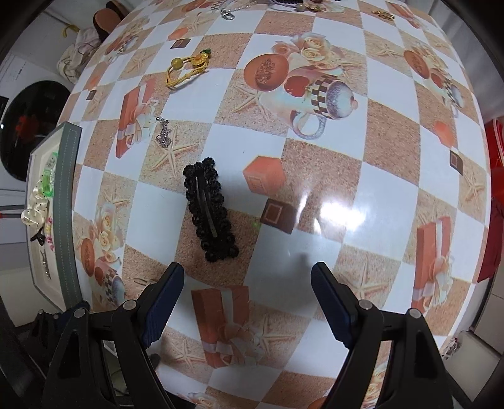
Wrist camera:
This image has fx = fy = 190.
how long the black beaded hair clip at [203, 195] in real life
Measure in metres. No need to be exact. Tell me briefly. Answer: I'd guess 0.08 m.
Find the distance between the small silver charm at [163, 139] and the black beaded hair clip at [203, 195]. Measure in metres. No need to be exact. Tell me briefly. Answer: Roughly 0.07 m in a straight line.
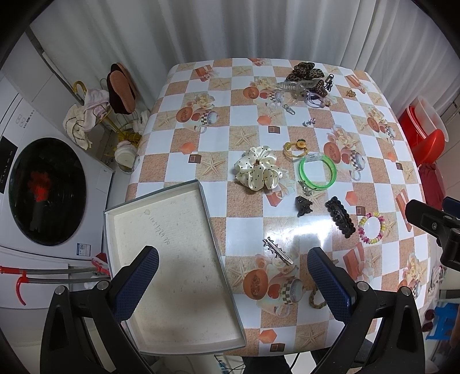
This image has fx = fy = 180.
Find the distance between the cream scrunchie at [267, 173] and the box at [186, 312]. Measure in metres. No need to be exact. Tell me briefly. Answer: Roughly 0.28 m in a straight line.
